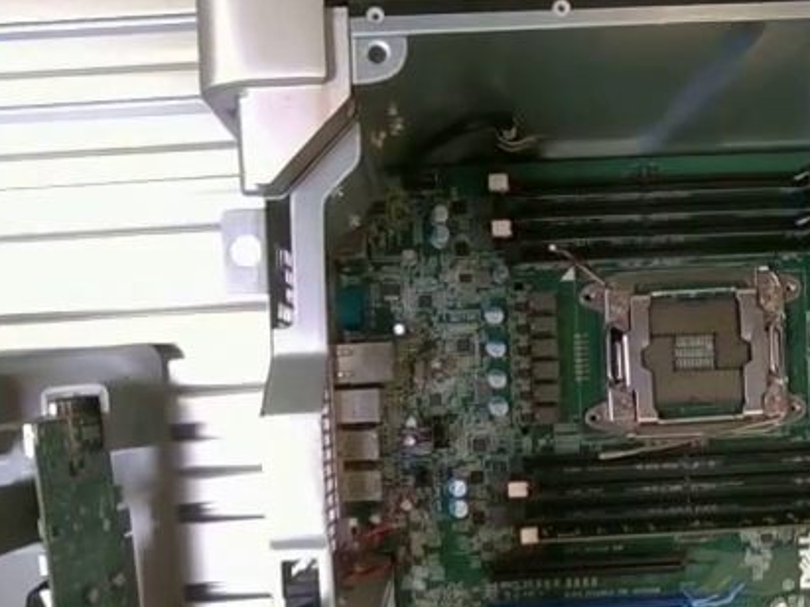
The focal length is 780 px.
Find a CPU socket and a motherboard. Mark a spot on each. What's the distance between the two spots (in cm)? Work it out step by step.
CPU socket: at (694, 337), depth: about 35.7 cm
Motherboard: at (665, 408), depth: about 35.6 cm
Gap across the image: about 3.5 cm
Depth gap = 35.7 - 35.6 = 0.1 cm
Total distance = sqrt(gap across the image^2 + depth gap^2) = sqrt(3.5^2 + 0.1^2) = 3.5 cm
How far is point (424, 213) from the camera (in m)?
0.357
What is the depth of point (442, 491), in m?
0.358
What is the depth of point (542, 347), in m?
0.350
